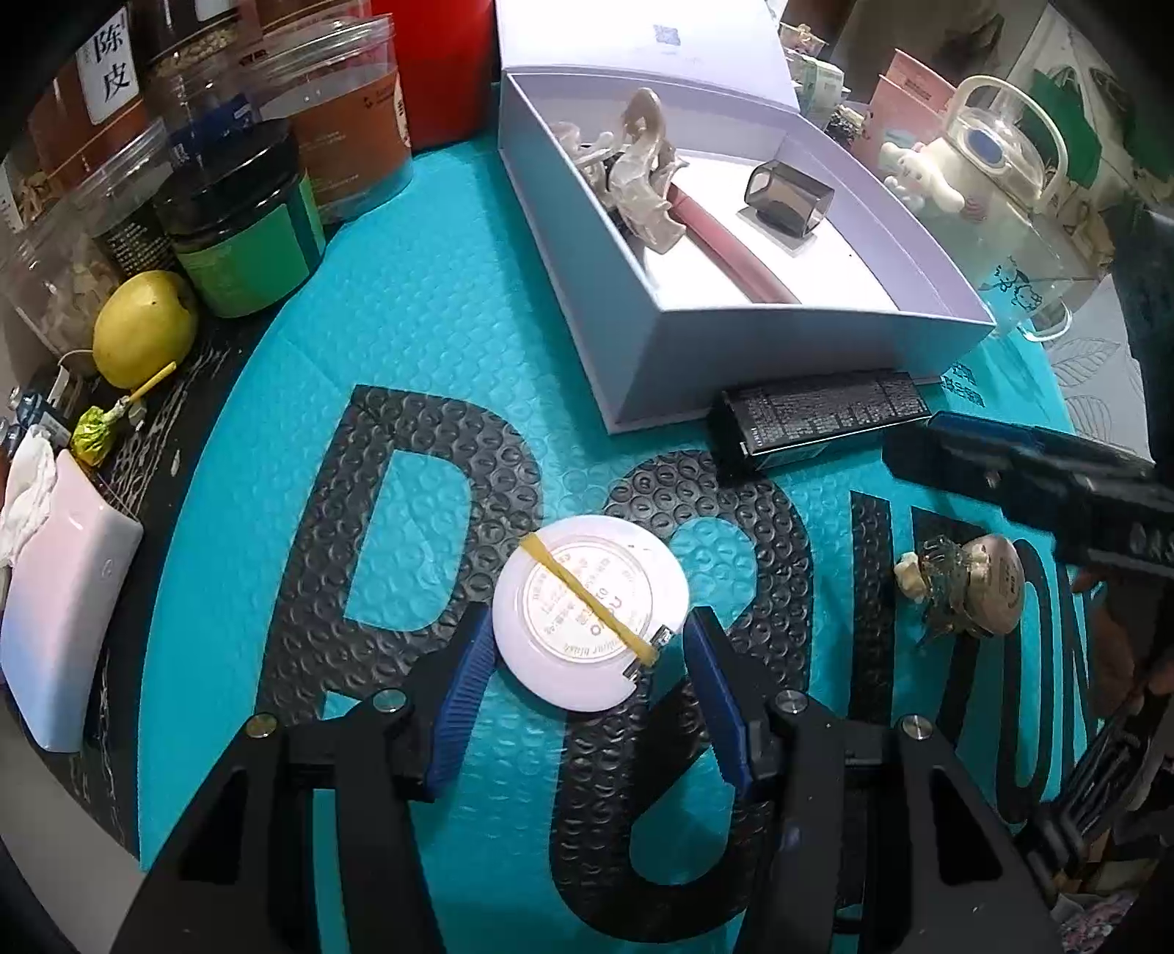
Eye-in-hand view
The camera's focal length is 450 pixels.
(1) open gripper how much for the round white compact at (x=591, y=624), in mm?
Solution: 49
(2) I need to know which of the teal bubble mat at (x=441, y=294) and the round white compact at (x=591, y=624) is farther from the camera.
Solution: teal bubble mat
